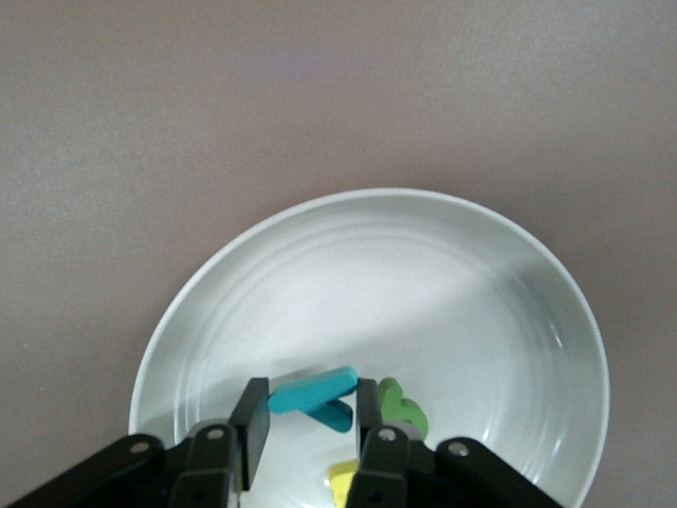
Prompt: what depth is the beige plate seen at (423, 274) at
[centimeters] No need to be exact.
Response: About 18 centimeters.

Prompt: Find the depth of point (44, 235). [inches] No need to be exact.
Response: About 6 inches.

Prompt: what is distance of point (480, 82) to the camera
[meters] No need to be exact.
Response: About 0.18 meters.

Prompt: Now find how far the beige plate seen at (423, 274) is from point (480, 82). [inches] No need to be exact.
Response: About 3 inches.

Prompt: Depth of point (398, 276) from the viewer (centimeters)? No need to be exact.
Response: About 18 centimeters.

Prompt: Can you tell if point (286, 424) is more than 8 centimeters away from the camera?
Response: Yes.

